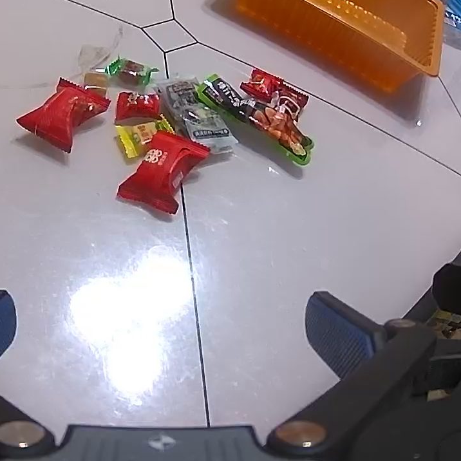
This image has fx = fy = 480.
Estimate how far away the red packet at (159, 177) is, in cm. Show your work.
True span ~ 6.3 cm
Edge pixels: (144, 204), (182, 137)
Span in the image = sqrt((182 - 144)**2 + (204 - 137)**2) = 77 px
Distance = focal length * true span / span in the image = 480 * 6.3 / 77 = 39.3 cm
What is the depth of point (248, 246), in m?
0.373
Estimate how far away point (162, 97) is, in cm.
42.5
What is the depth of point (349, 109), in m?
0.491
